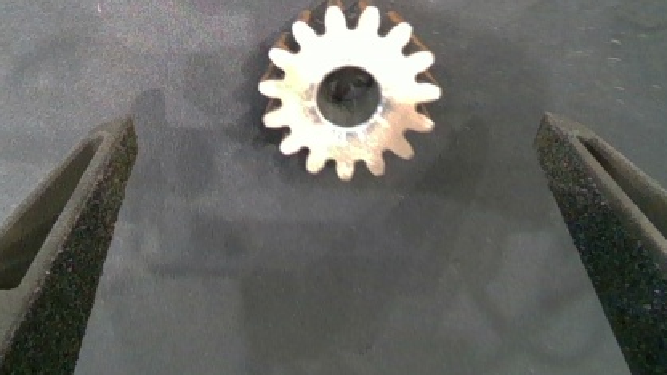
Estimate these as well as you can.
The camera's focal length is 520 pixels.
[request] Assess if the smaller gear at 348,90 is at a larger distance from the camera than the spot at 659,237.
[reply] yes
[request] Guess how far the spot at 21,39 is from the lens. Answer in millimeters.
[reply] 139 mm
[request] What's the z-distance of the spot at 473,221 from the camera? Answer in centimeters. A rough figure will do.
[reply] 17 cm
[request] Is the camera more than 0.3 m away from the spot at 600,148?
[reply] no
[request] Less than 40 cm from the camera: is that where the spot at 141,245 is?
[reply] yes
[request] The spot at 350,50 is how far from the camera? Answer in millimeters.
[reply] 118 mm
